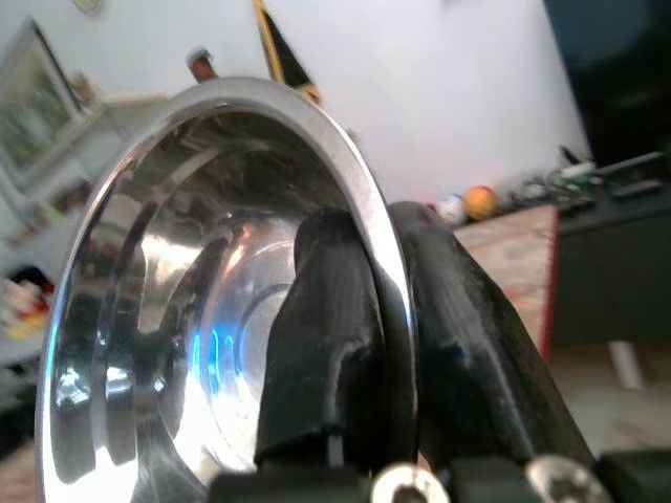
### Tell me which of the spot at pixel x=193, y=474 and the spot at pixel x=291, y=306 is more distant from the lens.
the spot at pixel x=193, y=474

### I need to know which is nearer the camera, the spot at pixel x=83, y=309 or the spot at pixel x=295, y=94.
the spot at pixel x=295, y=94

### Give the depth of the spot at pixel x=450, y=463 relative to the camera.
6.4 cm

